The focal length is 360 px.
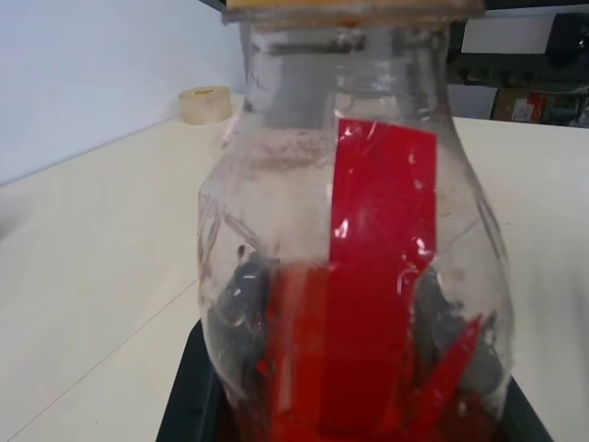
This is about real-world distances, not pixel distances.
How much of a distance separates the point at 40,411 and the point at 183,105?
59.0 centimetres

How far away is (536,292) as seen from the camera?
0.273m

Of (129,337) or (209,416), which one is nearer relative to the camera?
(209,416)

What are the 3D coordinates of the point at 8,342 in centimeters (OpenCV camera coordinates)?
(-22.1, 9.2, 27.6)

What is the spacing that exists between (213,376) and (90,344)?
0.832ft

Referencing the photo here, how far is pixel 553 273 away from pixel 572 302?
31 mm

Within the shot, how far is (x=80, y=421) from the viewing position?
21.9cm

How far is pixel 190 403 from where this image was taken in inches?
2.39

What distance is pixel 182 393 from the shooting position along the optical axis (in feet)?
0.205

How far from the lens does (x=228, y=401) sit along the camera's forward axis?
6.4cm

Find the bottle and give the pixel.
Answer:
[353,249]

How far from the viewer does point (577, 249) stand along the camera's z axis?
0.310 metres

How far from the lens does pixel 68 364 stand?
25.5 cm

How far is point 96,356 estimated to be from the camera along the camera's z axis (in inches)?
10.16

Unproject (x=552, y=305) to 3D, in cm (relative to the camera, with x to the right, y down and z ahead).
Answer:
(19.0, 6.1, 26.3)

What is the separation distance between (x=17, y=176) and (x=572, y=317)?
28.98 inches

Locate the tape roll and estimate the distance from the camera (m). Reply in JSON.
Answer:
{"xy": [206, 104], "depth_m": 0.686}
